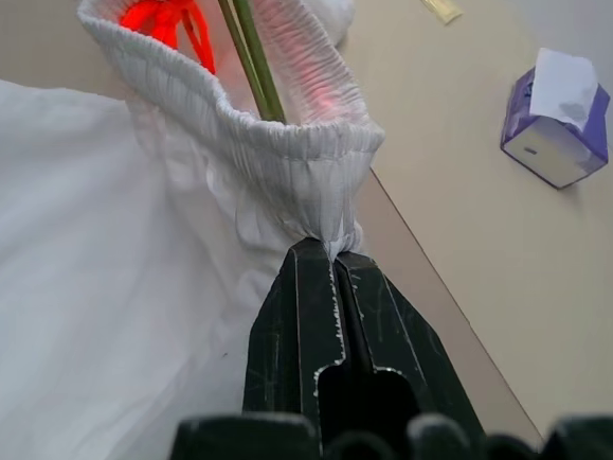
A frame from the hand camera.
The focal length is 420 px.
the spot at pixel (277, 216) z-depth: 4in.
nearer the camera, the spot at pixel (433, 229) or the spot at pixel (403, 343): The spot at pixel (403, 343).
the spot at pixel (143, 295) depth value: 10in.
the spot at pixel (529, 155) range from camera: 17in.
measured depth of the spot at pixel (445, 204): 16in.
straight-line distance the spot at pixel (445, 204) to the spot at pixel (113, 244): 11in.
